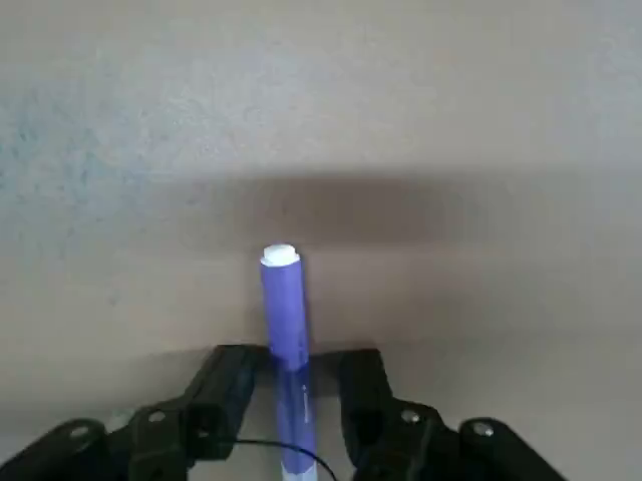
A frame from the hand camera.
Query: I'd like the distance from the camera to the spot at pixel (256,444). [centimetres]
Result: Looks like 17.3 cm.
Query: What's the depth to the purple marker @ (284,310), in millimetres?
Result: 151 mm.
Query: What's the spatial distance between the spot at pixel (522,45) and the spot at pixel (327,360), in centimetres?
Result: I'd say 14.3 cm.
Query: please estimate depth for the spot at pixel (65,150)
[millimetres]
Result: It's 148 mm away.
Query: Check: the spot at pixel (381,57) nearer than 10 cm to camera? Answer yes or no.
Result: No.
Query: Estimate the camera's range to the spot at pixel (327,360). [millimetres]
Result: About 165 mm from the camera.
